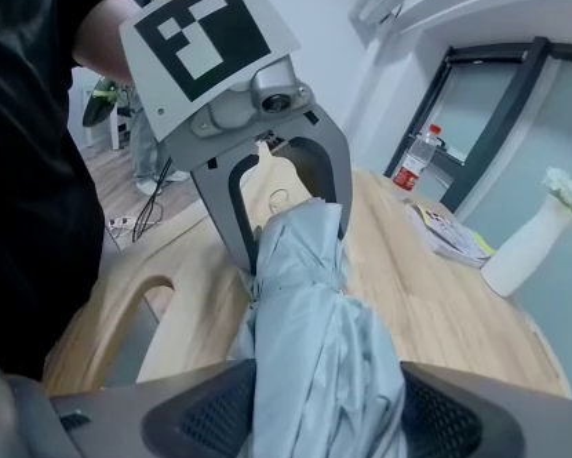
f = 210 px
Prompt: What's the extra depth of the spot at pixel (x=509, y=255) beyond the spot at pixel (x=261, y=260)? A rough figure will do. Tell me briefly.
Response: Approximately 14 centimeters.

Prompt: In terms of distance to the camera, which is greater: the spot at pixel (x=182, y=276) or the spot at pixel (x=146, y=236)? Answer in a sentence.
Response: The spot at pixel (x=146, y=236) is the more distant one.

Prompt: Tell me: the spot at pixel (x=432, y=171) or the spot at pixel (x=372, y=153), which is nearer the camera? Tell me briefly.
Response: The spot at pixel (x=432, y=171), I think.

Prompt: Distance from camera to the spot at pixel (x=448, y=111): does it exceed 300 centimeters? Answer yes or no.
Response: no

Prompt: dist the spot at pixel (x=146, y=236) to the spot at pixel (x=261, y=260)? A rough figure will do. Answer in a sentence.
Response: My estimate is 16 centimeters.

